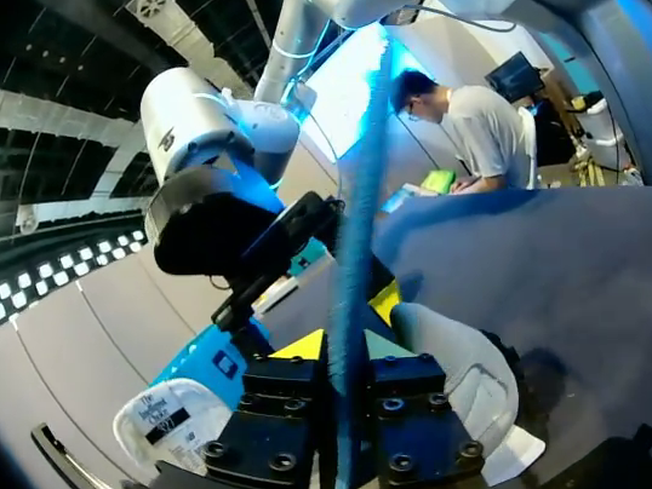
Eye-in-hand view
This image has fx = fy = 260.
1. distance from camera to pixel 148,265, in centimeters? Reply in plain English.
About 215.2cm.
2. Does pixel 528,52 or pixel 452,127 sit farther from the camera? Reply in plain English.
Pixel 528,52, it's more distant.
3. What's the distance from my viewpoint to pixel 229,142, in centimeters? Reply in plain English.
It's roughly 19.8cm from the lens.
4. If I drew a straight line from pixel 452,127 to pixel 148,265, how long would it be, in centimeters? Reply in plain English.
Best guess: 273.2cm.
